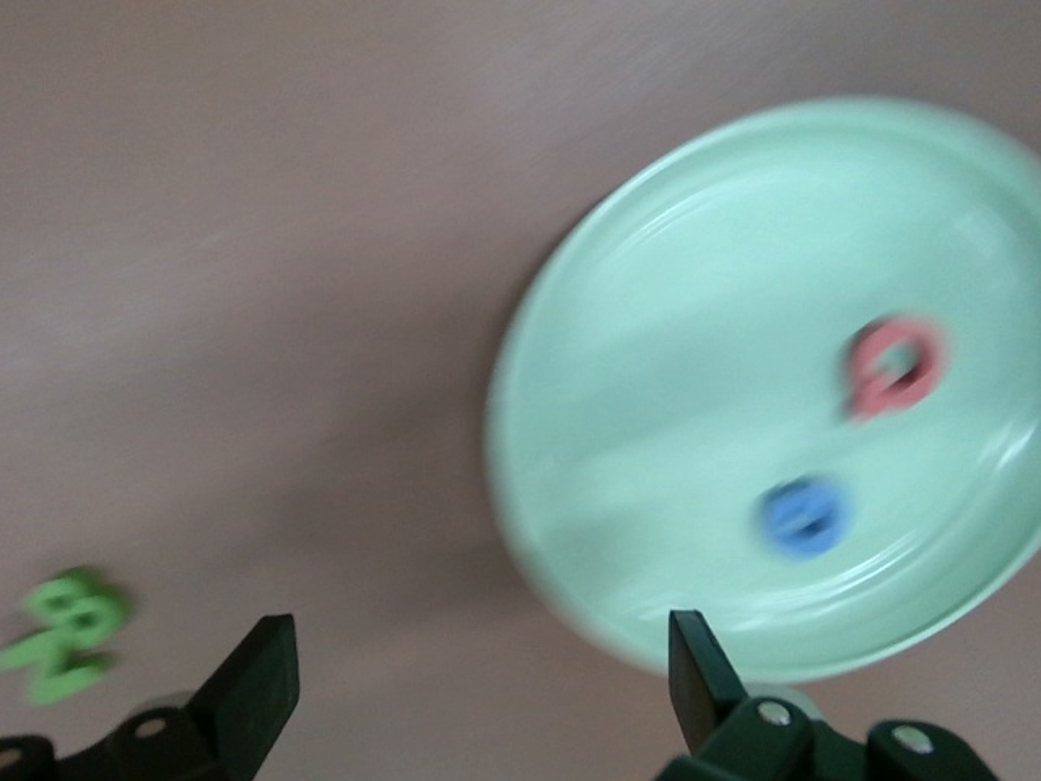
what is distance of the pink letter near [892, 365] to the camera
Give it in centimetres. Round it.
22 cm.

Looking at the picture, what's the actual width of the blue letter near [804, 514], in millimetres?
34 mm.

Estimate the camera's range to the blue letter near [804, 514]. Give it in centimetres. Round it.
23 cm.

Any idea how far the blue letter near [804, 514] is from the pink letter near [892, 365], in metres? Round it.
0.06 m.

